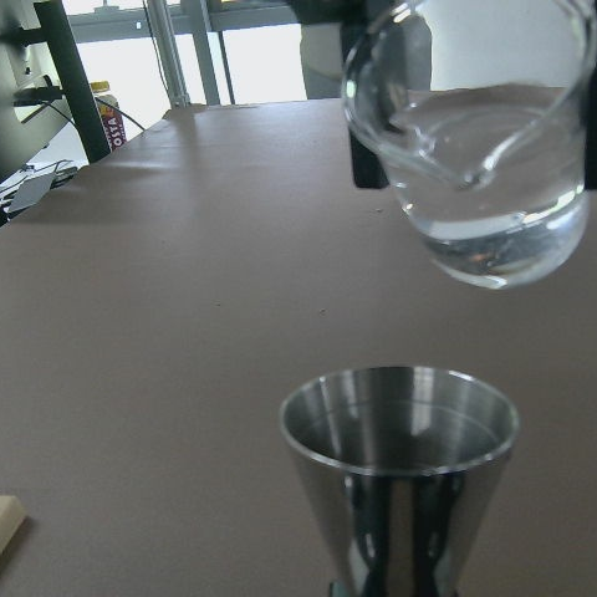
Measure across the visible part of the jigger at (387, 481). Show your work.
Real size ≈ 3.7 cm
Endpoints: (302, 481), (496, 481)
Apparent size = 496 - 302 = 194 px
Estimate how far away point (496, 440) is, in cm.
12.3
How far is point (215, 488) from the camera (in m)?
0.335
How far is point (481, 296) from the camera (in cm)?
48.6
